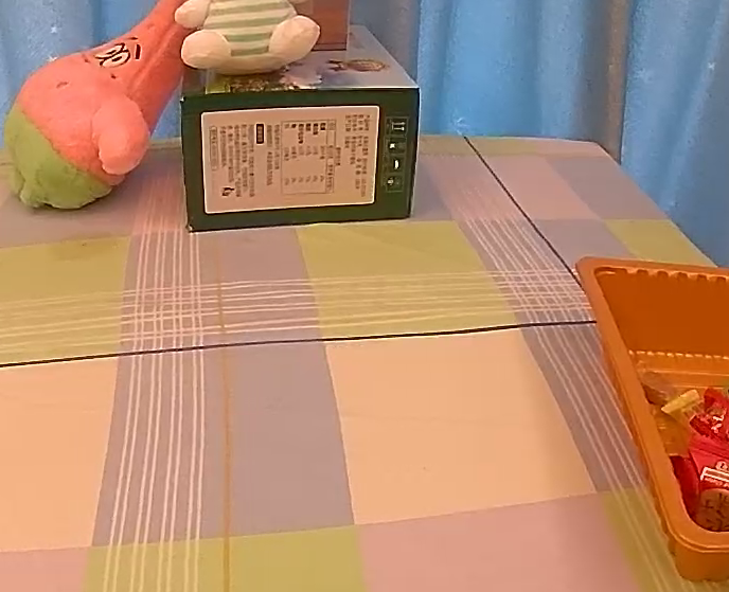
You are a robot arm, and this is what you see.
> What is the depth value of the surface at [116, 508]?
It's about 16.8 in away.
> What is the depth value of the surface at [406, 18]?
It's about 35.1 in away.
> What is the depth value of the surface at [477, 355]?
It's about 22.0 in away.
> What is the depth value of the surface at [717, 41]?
It's about 36.6 in away.
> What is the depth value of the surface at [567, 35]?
It's about 36.9 in away.
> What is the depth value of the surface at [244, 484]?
It's about 17.5 in away.
